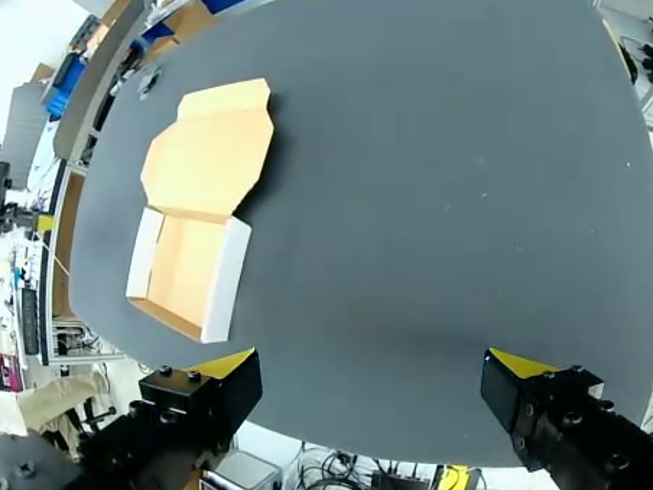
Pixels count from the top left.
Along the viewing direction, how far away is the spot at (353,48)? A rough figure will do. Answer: Roughly 0.35 meters.
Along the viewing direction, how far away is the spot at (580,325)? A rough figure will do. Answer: Roughly 0.20 meters.
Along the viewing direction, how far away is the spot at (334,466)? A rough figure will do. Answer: Roughly 0.89 meters.
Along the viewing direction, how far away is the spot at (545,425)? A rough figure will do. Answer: Roughly 0.05 meters.
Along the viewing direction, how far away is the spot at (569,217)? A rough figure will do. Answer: Roughly 0.22 meters.
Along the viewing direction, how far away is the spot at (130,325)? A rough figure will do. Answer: Roughly 0.45 meters.
